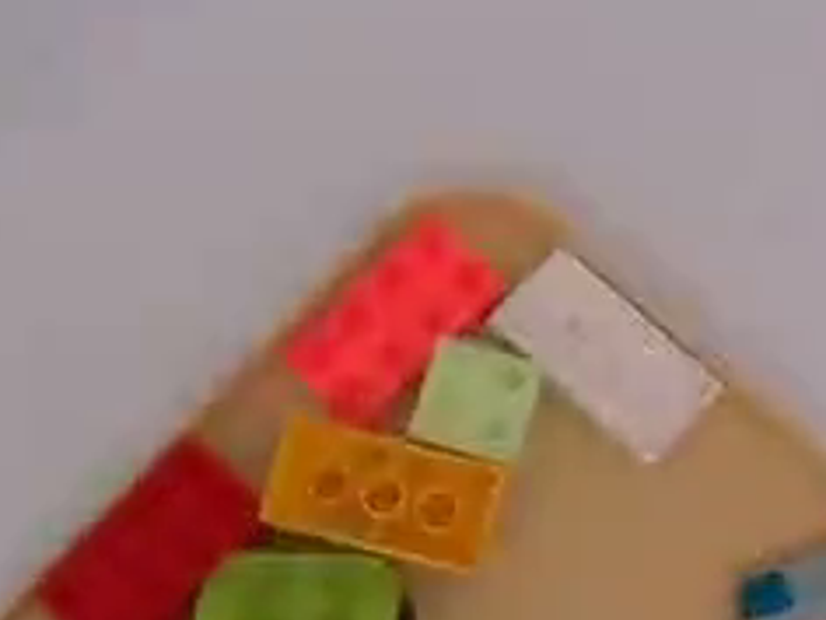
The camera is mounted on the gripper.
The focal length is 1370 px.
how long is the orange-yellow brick Probably 6.5 centimetres.
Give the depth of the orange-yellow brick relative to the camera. 39.4 centimetres, roughly.
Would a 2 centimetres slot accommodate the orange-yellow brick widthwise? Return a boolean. False
